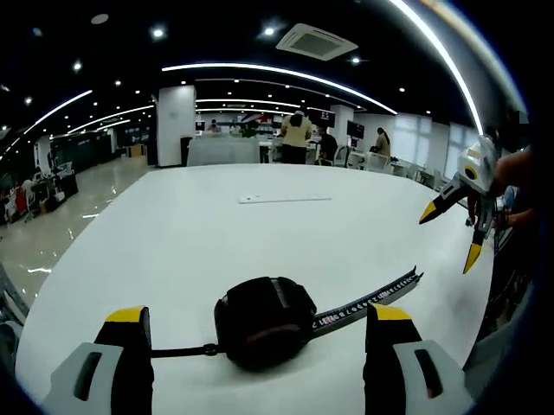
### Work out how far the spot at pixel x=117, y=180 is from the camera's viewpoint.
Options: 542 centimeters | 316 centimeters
316 centimeters

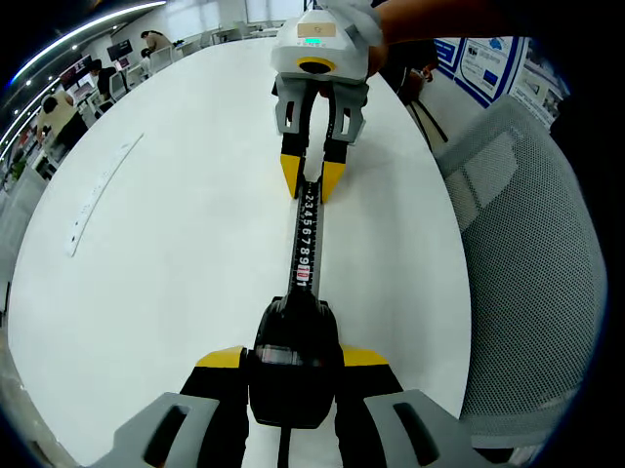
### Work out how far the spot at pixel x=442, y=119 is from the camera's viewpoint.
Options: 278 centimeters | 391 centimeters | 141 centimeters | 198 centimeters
141 centimeters

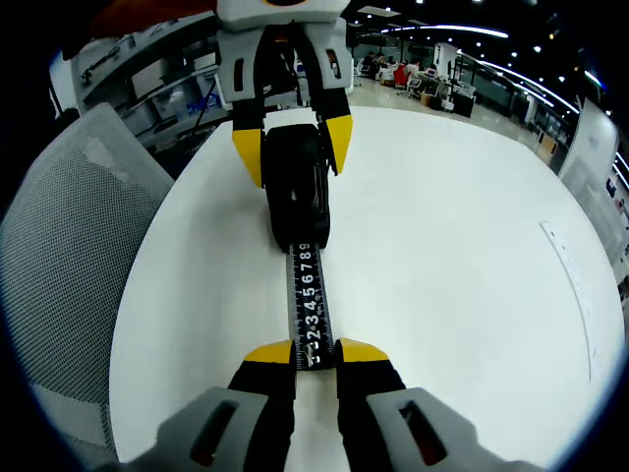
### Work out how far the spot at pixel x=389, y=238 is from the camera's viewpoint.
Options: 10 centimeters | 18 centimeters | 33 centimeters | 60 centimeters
18 centimeters

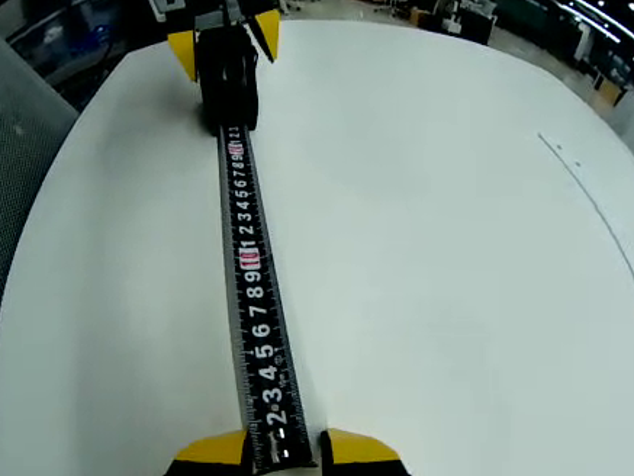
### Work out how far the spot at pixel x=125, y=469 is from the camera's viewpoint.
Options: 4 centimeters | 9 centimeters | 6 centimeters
9 centimeters

